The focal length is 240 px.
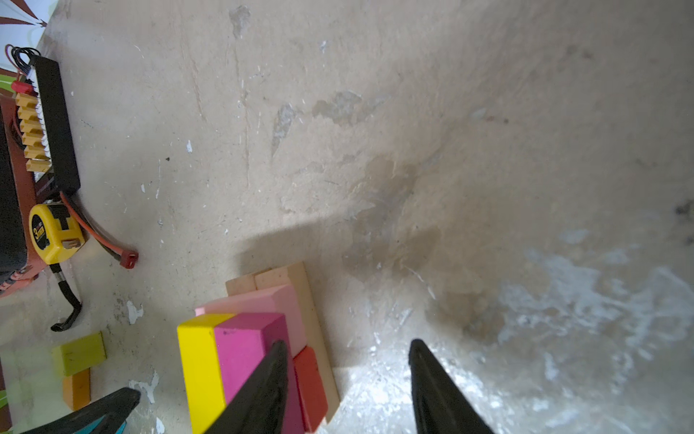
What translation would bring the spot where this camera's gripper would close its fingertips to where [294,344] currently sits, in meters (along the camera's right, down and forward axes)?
(-0.023, 0.005, 0.018)

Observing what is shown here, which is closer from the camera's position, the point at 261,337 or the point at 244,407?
the point at 244,407

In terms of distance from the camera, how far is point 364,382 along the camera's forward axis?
125mm

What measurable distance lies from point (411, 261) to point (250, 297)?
78mm

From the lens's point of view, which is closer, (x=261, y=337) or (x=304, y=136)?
(x=261, y=337)

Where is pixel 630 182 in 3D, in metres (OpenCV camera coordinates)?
(0.092, -0.010, 0.079)

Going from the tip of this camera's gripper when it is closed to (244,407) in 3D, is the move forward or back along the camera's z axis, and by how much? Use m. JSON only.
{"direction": "back", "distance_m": 0.031}

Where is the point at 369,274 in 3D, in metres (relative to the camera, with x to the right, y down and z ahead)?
(0.011, 0.027, 0.121)

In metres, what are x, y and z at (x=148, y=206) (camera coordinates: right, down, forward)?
(-0.167, -0.007, 0.206)

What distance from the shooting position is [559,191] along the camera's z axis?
8.7 cm

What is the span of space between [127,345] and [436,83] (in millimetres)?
333

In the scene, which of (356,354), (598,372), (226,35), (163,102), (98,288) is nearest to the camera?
(598,372)

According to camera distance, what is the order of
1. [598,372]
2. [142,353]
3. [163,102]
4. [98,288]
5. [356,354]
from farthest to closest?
[98,288]
[142,353]
[163,102]
[356,354]
[598,372]

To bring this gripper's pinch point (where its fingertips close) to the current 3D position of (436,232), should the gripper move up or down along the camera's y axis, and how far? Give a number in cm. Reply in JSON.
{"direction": "up", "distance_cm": 4.4}

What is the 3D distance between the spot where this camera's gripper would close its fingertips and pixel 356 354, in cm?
3.7

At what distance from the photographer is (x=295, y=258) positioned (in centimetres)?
14.0

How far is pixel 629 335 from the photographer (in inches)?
3.18

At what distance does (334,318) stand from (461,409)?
7.7 cm

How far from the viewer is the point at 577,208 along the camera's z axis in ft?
0.278

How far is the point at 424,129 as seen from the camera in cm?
10.5

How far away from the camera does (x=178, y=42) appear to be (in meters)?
0.177

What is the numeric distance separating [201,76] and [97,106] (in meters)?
0.158

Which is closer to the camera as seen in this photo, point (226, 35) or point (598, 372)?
point (598, 372)

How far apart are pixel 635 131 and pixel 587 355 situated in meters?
0.072

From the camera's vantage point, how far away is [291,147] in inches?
5.39

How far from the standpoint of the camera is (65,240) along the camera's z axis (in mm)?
247

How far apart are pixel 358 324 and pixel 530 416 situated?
0.075 metres
